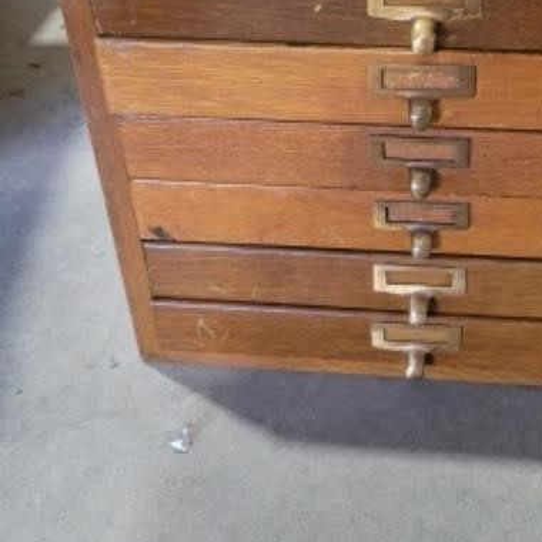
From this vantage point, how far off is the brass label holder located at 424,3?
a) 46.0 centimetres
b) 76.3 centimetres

b

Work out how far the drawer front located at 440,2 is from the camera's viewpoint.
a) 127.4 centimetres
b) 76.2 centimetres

b

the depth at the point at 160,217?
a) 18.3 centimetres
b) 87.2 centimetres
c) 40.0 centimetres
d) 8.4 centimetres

b

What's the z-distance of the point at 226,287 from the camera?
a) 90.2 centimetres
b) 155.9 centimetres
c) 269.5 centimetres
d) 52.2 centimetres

a

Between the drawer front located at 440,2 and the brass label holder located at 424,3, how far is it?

0.9 centimetres

